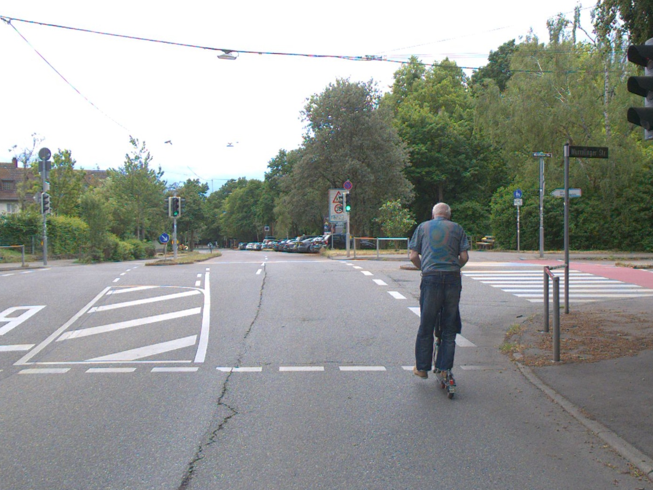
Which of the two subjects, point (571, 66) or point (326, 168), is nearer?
point (571, 66)

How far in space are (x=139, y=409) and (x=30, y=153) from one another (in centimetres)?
7129

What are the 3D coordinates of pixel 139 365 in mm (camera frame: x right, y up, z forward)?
(-2117, -1304, 8839)

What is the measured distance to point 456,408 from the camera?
6.80 metres

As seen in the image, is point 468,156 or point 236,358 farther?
point 468,156

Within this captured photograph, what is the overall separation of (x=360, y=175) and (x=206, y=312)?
31.5 meters

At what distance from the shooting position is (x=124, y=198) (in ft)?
218

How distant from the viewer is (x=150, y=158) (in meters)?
58.2

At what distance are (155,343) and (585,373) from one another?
5.64 metres

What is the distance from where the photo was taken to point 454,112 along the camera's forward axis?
6463 cm

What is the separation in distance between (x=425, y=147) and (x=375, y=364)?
154ft

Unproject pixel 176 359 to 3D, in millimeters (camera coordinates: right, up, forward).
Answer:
(-1784, -1293, 9234)

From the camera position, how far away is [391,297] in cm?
1656

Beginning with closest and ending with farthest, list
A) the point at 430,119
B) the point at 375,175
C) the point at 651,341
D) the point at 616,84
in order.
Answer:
the point at 651,341
the point at 616,84
the point at 375,175
the point at 430,119

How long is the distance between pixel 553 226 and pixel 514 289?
20608mm

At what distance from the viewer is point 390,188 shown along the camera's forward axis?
46311mm

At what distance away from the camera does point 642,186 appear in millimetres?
35566

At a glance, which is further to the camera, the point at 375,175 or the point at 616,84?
the point at 375,175

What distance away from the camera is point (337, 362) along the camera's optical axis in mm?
8968

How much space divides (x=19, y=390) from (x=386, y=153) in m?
40.1

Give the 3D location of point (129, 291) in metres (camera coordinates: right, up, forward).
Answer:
(-4.61, -1.04, 18.24)

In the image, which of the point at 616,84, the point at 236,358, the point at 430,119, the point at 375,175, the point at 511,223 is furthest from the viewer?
the point at 430,119

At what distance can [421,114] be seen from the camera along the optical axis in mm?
55531
